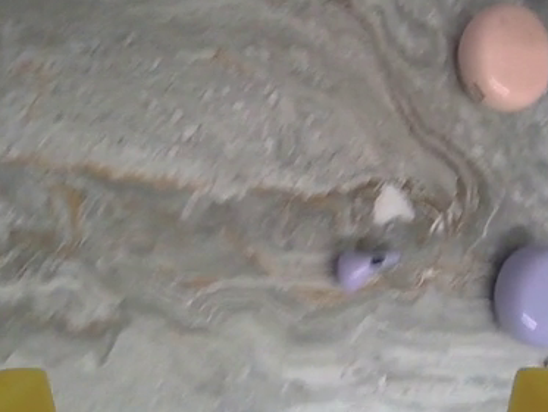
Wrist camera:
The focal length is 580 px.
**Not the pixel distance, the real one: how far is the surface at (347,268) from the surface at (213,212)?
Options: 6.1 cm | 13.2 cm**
6.1 cm

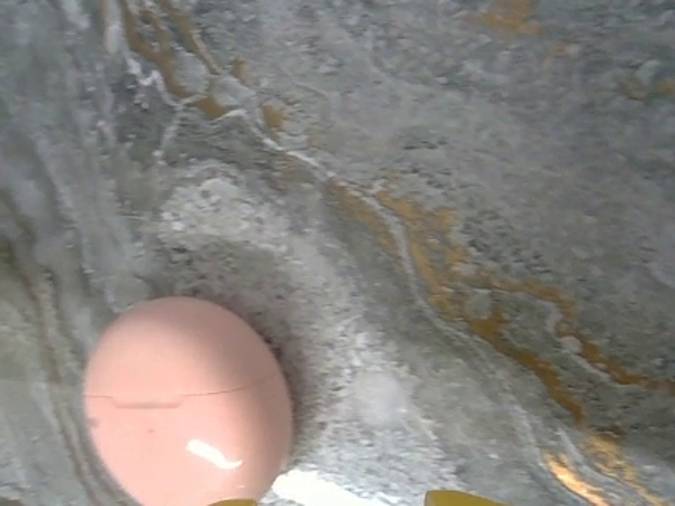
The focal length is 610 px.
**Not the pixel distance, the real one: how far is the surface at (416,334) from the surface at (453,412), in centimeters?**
1.7 cm

